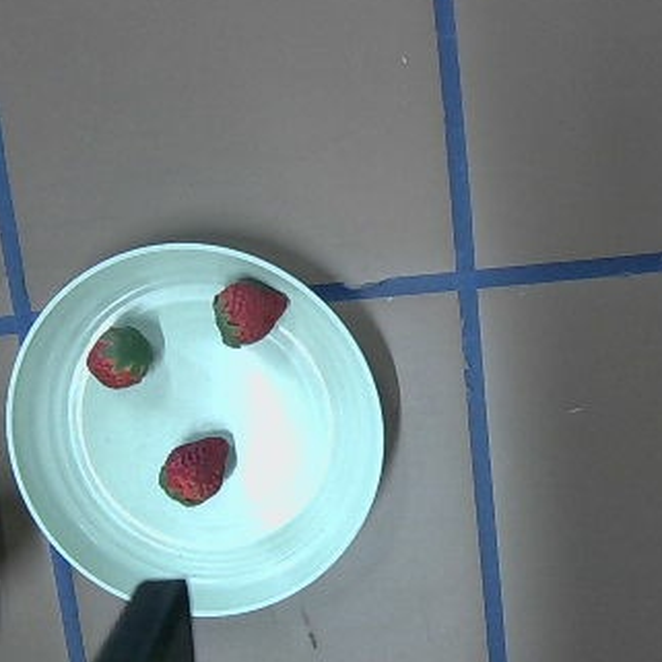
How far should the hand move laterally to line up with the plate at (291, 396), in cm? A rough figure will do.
8 centimetres to the left.

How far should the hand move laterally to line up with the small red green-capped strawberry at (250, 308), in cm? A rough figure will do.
10 centimetres to the left.

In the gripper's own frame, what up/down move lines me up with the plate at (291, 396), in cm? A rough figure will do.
5 centimetres down.

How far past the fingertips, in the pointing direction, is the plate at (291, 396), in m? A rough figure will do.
0.34 metres.

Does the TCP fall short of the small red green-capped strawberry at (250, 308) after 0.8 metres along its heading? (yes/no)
No.

